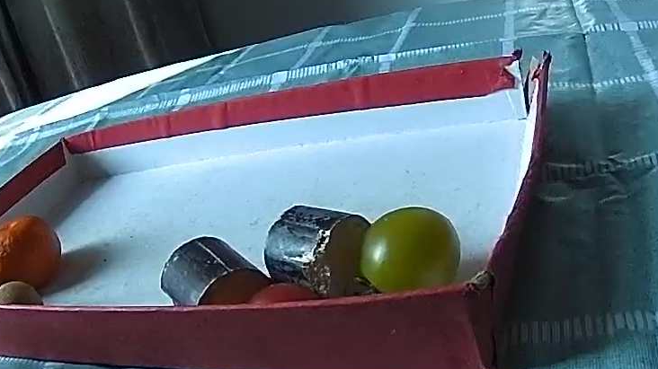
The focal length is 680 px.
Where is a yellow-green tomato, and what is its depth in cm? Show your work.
Location: (412, 248)
Opposite edges: (362, 253), (458, 243)
Size in pixels = sqrt((458 - 362)**2 + (253 - 243)**2) = 97 px
Physical size ~ 3.2 cm
Distance from the camera = focal length * physical size / size in pixels = 680 * 3.2 / 97 = 22.4 cm
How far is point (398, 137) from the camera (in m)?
0.36
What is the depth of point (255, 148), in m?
0.39
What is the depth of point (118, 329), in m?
0.23
